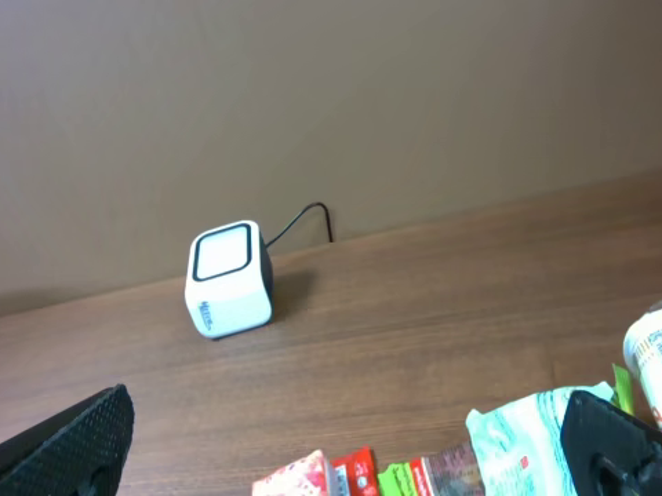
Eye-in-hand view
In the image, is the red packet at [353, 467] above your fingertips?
No.
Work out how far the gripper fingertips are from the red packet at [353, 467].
Looks like 23.7 cm.
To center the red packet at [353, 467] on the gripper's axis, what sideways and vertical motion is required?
It's 0.3 cm to the right and 19.0 cm down.
